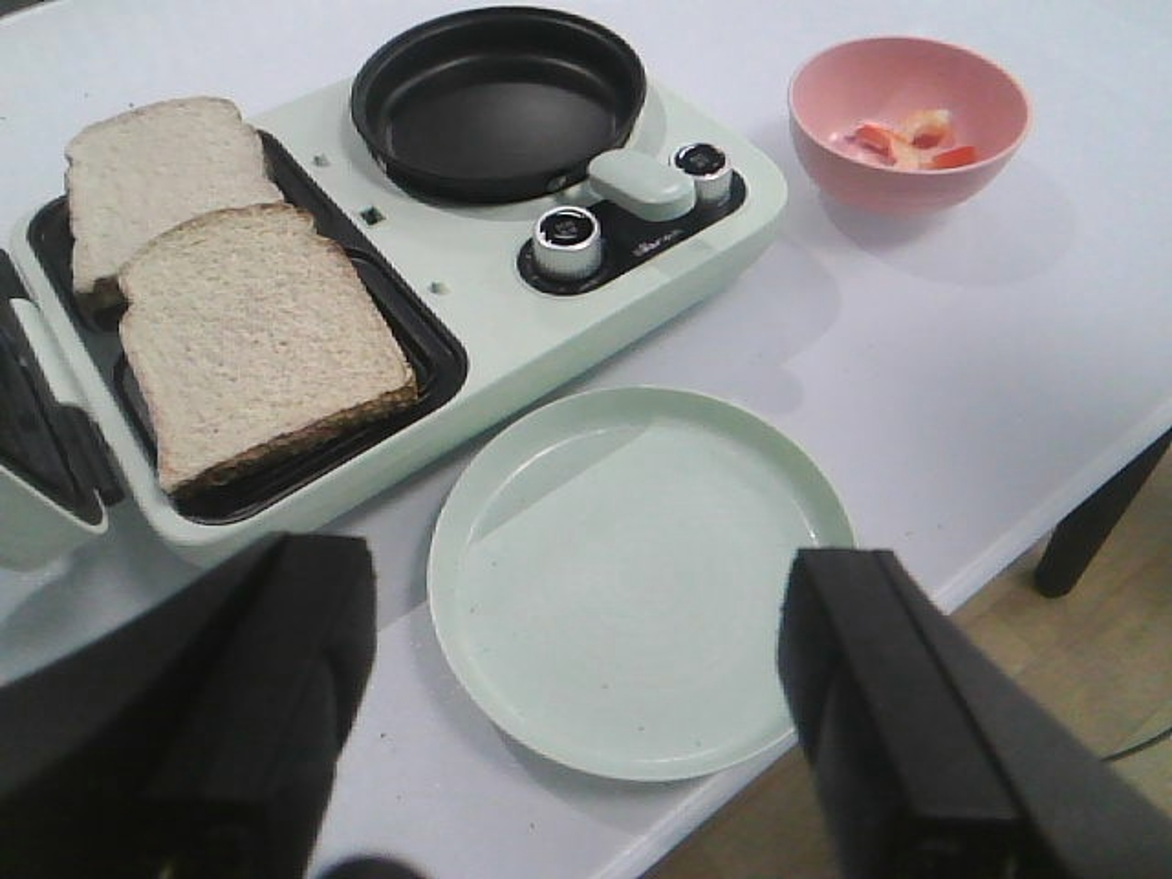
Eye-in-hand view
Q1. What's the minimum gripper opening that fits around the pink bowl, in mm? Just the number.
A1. 132

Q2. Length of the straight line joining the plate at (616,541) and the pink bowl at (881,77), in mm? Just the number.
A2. 353

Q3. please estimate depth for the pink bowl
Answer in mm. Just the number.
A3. 567

